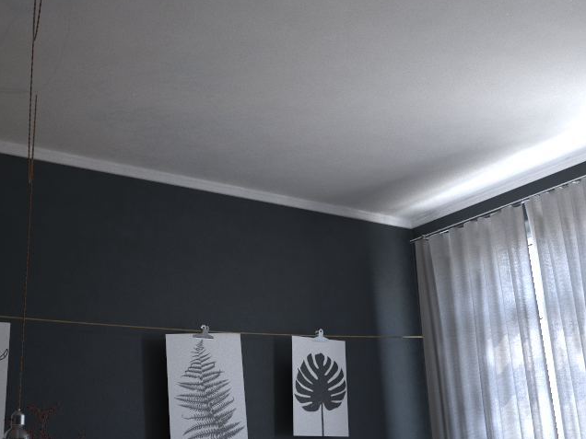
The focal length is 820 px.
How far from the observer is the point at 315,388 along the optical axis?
4.80 metres

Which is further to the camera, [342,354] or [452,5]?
[342,354]

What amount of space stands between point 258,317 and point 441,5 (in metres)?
2.34

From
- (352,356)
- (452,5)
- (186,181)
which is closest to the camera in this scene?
(452,5)

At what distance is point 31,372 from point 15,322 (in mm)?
252

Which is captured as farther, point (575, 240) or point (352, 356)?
point (352, 356)

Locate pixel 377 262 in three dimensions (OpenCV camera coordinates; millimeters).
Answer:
(573, 294, 5537)

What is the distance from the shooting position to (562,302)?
4445mm

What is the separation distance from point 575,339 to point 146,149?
252 cm

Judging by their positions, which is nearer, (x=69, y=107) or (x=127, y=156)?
(x=69, y=107)

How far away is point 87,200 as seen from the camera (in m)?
4.41

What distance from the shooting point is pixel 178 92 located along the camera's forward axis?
376 cm

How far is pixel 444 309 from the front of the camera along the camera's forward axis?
520cm

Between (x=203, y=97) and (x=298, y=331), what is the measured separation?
1.77 m

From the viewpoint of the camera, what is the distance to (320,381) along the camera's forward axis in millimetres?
4838

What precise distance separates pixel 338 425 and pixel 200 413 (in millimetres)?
920

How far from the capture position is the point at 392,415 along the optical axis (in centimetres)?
524

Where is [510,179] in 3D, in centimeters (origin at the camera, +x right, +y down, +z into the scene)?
(137, -25, 509)

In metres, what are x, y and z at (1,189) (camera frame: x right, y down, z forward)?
(-1.46, -0.15, 4.15)

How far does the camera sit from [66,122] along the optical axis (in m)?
4.02

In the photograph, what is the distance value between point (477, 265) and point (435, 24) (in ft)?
7.03

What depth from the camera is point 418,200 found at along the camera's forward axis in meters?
5.39

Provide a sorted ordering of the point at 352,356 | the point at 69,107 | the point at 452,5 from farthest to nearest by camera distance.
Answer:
the point at 352,356, the point at 69,107, the point at 452,5
